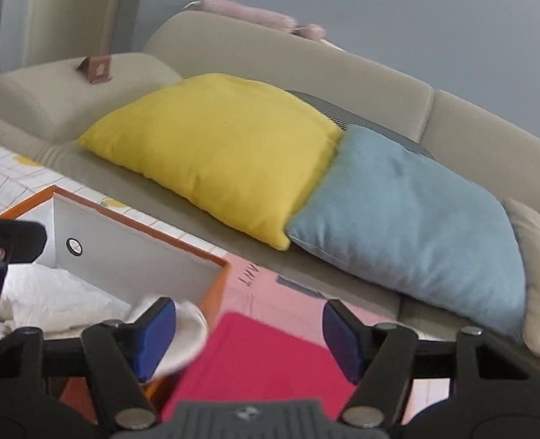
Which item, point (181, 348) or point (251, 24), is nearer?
point (181, 348)

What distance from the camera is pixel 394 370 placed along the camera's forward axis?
0.073 m

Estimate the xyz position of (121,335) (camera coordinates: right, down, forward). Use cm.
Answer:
(-3.8, 3.0, 9.2)

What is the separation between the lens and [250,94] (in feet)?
2.594

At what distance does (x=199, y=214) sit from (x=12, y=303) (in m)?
0.365

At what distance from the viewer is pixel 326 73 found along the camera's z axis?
1.143m

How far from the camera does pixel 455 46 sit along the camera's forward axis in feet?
3.674

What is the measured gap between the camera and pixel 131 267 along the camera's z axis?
38.3 centimetres

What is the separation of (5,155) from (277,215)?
51.6cm

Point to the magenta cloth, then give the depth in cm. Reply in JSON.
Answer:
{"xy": [261, 363], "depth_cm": 25.7}

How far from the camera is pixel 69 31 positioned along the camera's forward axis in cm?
220.5

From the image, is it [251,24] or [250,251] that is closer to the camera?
[250,251]

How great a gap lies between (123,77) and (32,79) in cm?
26.3

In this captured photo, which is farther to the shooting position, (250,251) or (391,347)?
(250,251)

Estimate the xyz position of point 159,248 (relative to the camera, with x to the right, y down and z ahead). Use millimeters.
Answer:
(-105, 27, 360)

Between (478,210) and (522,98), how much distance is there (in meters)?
0.800

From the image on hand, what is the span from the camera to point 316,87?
1.142 meters

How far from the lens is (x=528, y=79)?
3.504 feet
